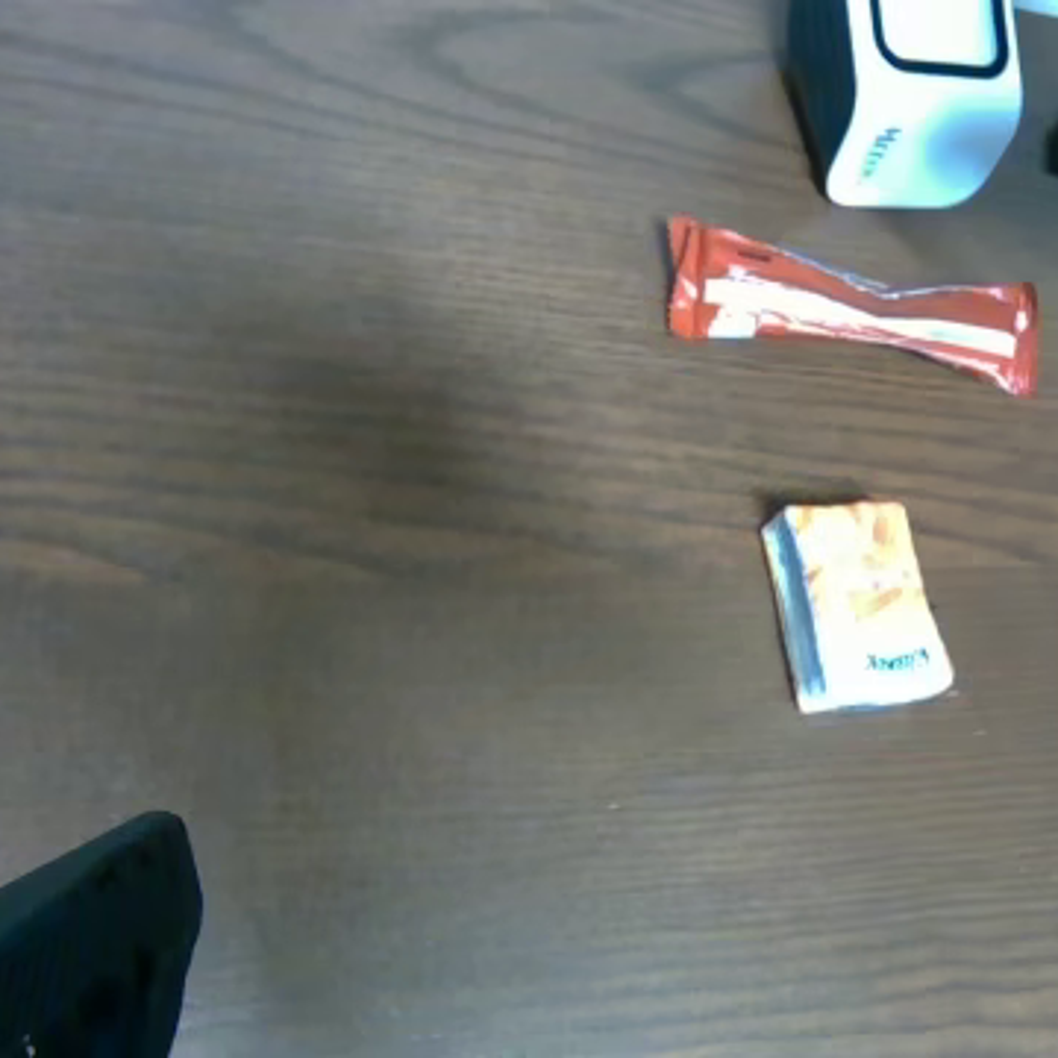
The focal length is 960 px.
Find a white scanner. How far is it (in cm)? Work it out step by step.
Position in the image: (900, 63)
Opposite edges: (797, 104), (1021, 104)
Apparent size = 1021 − 797 = 224 px
Actual size ≈ 10.2 cm
Distance = focal length × actual size / apparent size = 960 × 10.2 / 224 = 43.7 cm
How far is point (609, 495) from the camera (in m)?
0.36
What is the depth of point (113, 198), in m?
0.35
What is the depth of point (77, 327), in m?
0.33
